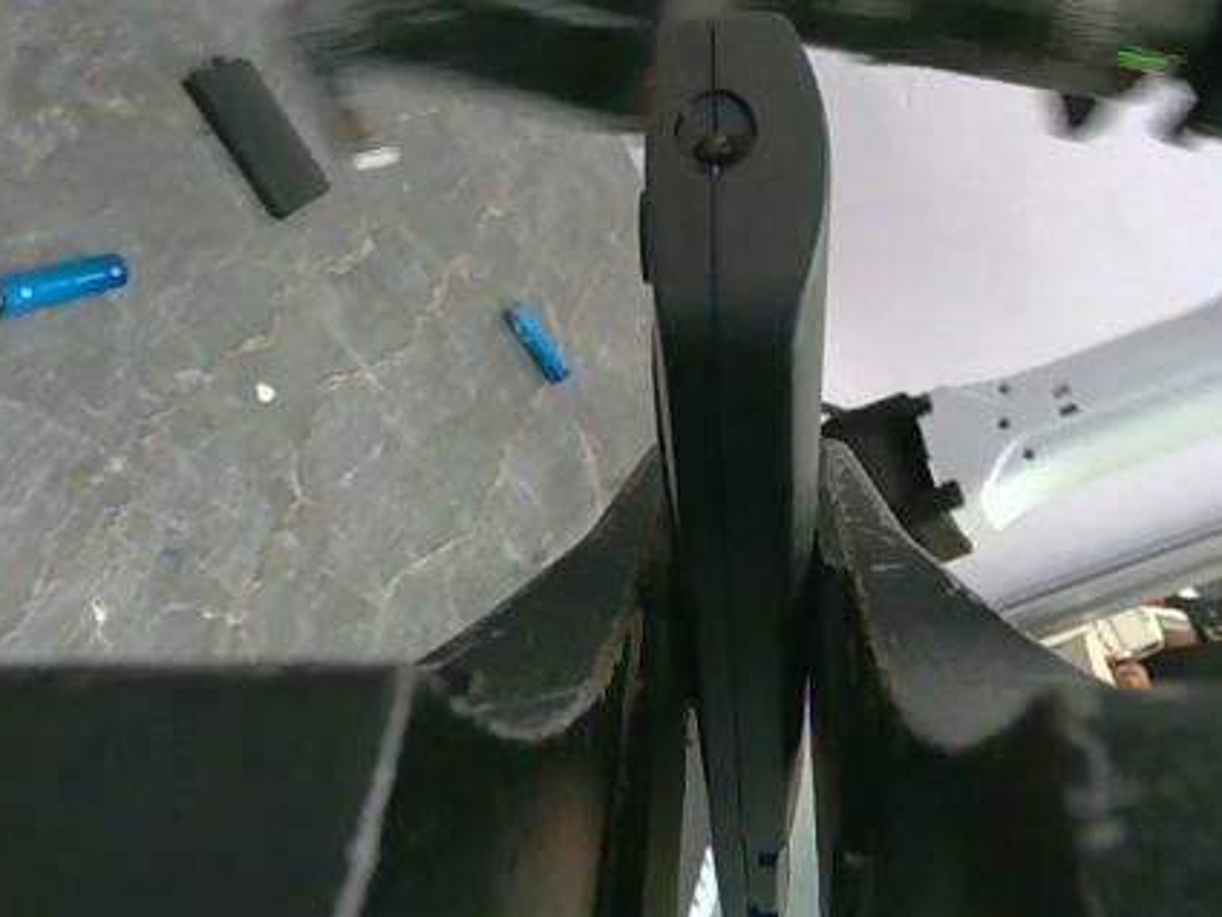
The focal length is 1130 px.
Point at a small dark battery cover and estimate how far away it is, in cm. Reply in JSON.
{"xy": [226, 87], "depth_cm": 39.7}
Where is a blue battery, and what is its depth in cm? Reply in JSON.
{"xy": [15, 292], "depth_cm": 28.0}
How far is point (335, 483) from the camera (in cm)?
37.4
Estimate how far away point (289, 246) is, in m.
0.402
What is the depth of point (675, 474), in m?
0.089
